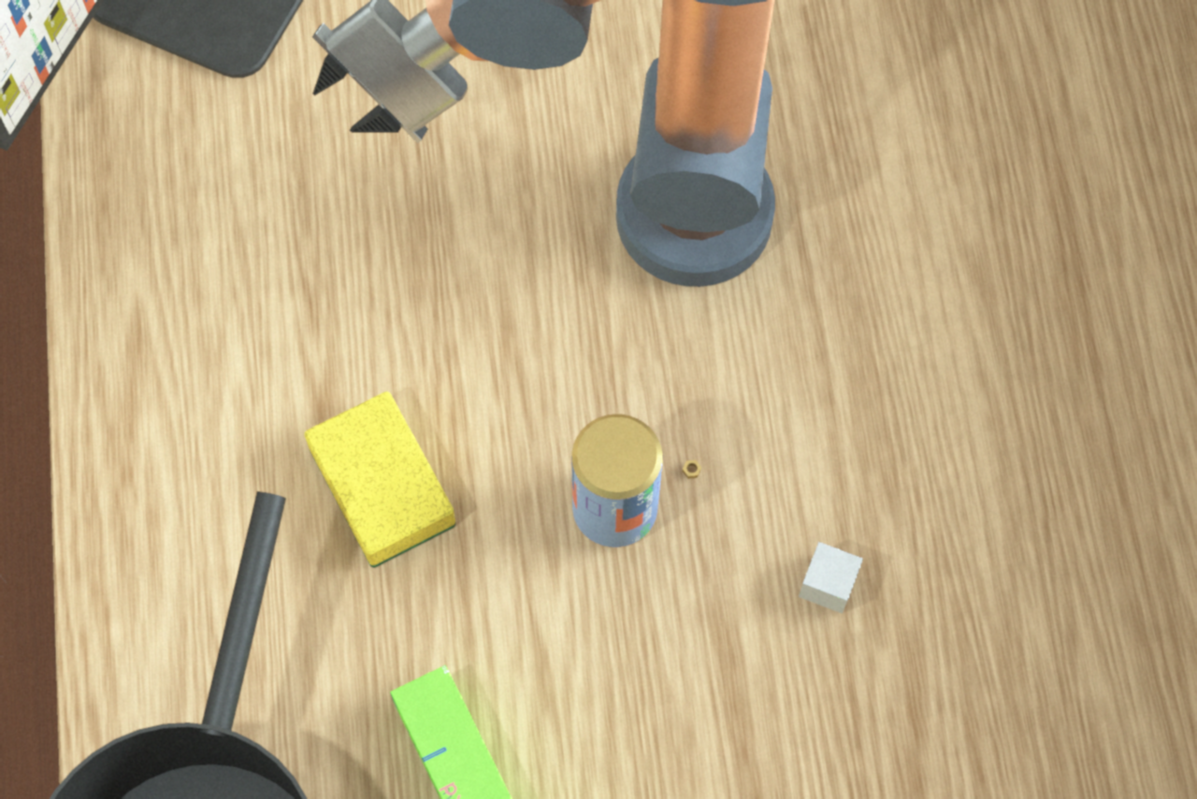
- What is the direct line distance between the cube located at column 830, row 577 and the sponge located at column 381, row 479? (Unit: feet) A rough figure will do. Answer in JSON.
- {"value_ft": 1}
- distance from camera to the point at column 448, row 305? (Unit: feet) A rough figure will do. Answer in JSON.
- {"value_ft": 6}
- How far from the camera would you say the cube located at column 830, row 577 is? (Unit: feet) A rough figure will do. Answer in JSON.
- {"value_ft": 5}
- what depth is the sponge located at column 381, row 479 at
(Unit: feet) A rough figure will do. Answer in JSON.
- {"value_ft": 5}
